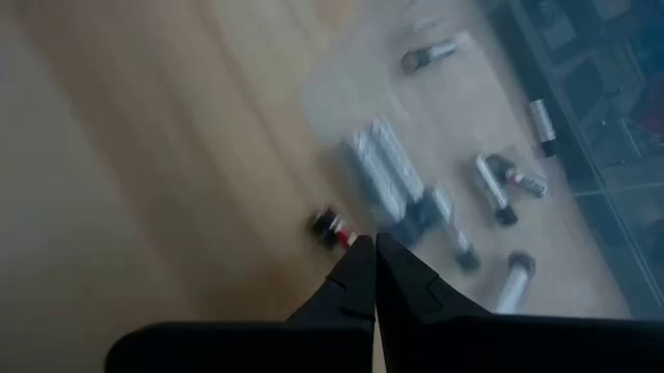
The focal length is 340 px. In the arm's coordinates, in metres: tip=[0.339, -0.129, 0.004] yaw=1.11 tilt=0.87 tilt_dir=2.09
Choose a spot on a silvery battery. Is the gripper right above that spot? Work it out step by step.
Silvery battery: pixel (386, 198)
Spot straight below the gripper: (338, 251)
Gap right in the picture ≈ 0.012 m
Gap up in the picture ≈ 0.018 m
Picture right, in the arm's axes = (cos(yaw), sin(yaw)) = (cos(1.11), sin(1.11)) = (0.445, 0.896)
Picture up, in the arm's axes = (-sin(yaw), cos(yaw)) = (-0.896, 0.445)
Move = gap right × picture right + gap up × picture up = 0.012 × (0.445, 0.896) + 0.018 × (-0.896, 0.445) = (-0.011, 0.019) m
Goal = tip + move = (0.339, -0.129) + (-0.011, 0.019) = (0.328, -0.110) m
Distance to move = √((-0.011)² + 0.019²) = 0.022 m
Lined up (within 0.02 m)? 0.022 ≥ 0.02, so no
